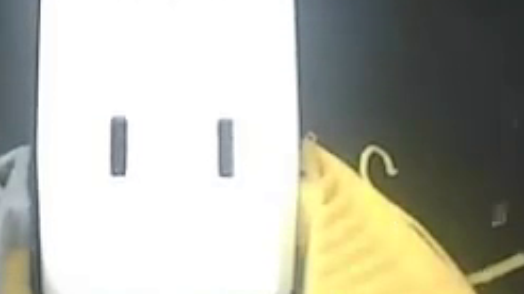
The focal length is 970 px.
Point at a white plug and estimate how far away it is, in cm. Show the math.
Pixel: (167, 35)
Edges: (37, 138), (297, 138)
Span in pixels = 297 - 37 = 260 px
Actual span ≈ 3.3 cm
Distance from the camera = focal length * actual span / span in pixels = 970 * 3.3 / 260 = 12.3 cm
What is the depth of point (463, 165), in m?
0.21
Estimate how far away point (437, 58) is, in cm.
20.9
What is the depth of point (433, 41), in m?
0.21
